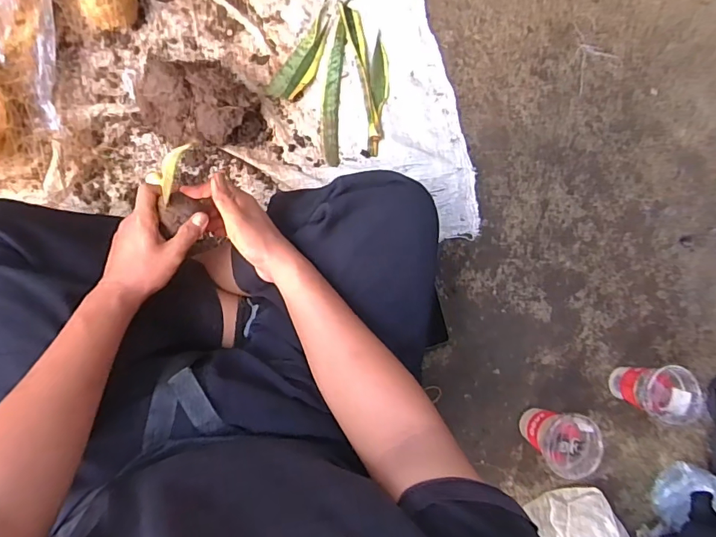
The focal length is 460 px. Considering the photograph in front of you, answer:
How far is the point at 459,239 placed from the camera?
2.596 ft

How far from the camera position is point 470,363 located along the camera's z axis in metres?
0.795

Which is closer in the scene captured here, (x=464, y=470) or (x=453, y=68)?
(x=464, y=470)

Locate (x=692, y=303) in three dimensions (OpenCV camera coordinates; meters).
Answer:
(0.623, 0.066, 0.870)

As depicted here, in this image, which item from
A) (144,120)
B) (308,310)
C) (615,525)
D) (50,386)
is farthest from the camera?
(615,525)

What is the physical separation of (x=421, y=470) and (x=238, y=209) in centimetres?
31.3

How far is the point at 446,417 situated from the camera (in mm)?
785

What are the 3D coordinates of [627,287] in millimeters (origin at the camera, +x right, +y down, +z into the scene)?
(491, 35, 848)

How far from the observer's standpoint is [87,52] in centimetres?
70.4

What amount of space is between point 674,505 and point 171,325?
0.901m

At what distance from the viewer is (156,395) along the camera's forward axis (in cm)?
45.4

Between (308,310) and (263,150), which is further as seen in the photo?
(263,150)

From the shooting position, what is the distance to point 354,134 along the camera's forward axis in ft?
2.504

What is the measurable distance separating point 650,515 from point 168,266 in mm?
920

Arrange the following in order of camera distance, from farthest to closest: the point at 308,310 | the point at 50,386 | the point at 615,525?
the point at 615,525
the point at 308,310
the point at 50,386

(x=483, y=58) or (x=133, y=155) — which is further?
(x=483, y=58)

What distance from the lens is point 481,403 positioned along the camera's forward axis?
2.604 ft

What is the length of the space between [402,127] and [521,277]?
12.99 inches

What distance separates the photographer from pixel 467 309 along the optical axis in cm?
79.4

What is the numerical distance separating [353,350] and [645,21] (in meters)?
0.857

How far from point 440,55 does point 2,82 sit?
0.667 m

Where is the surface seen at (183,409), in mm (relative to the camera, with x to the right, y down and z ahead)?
(-171, 138, 449)

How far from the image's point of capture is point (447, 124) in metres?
0.796
